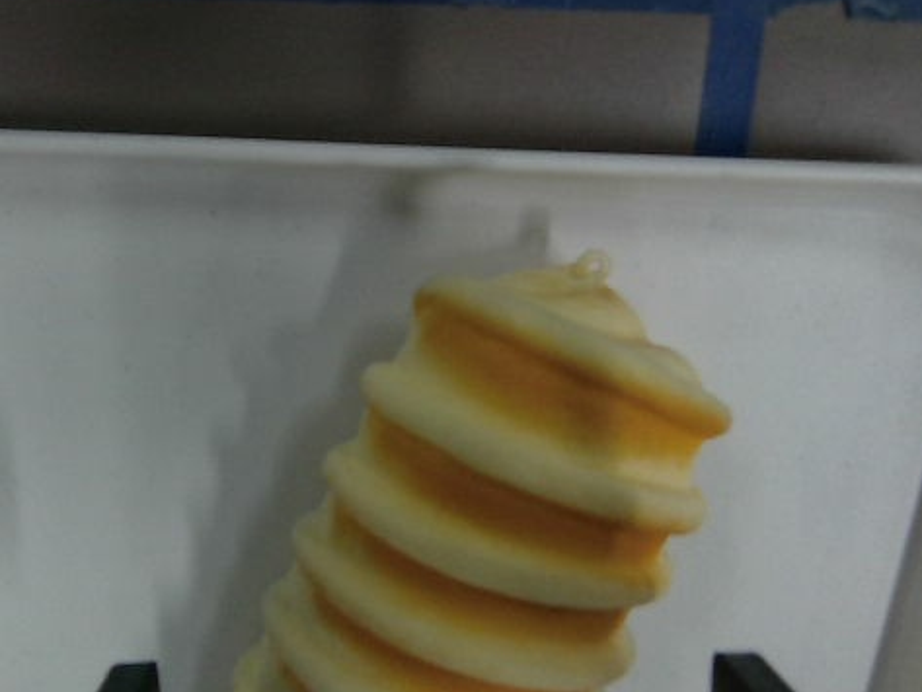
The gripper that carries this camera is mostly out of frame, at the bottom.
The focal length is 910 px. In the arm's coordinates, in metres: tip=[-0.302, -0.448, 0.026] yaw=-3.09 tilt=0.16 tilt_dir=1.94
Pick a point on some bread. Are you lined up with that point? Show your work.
Bread: at (496, 566)
Where the gripper would land: (429, 677)
Offset right in the picture ≈ 0.008 m
Offset up in the picture ≈ 0.029 m
Picture right, in the arm's axes = (cos(yaw), sin(yaw)) = (cos(-3.09), sin(-3.09)) = (-0.999, -0.052)
Picture up, in the arm's axes = (-sin(yaw), cos(yaw)) = (0.052, -0.999)
Move = offset right * picture right + offset up * picture up = 0.008 * (-0.999, -0.052) + 0.029 * (0.052, -0.999) = (-0.006, -0.029) m
Goal = tip + move = (-0.302, -0.448) + (-0.006, -0.029) = (-0.308, -0.477) m
Distance to move = sqrt((-0.006)^2 + (-0.029)^2) = 0.030 m
Lined up (within 0.02 m)? 0.030 >= 0.02, so no
